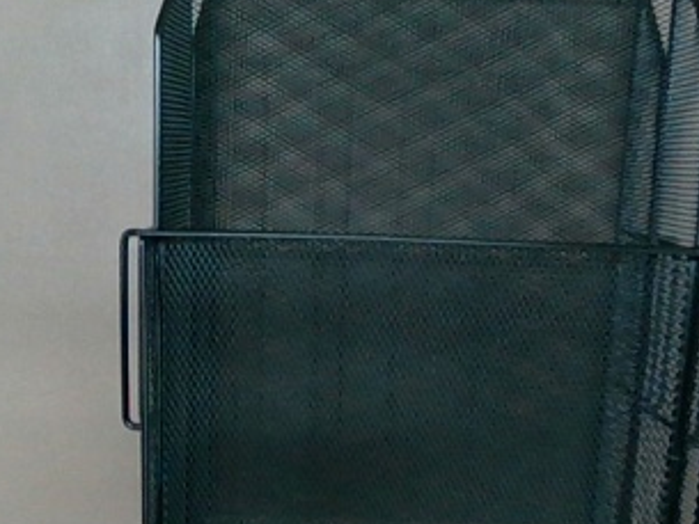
the surface at x=248, y=316 z-depth ... 51cm.
viewer distance to the basket at pixel x=420, y=438 ... 52cm.
3D distance between the surface at x=443, y=145 and the basket at pixel x=420, y=438 ... 17cm.
the surface at x=5, y=131 depth ... 51cm.
measured distance the surface at x=5, y=131 to the surface at x=285, y=401 ... 22cm.
the surface at x=443, y=145 camera range ... 51cm.
the surface at x=19, y=346 observed depth ... 53cm.
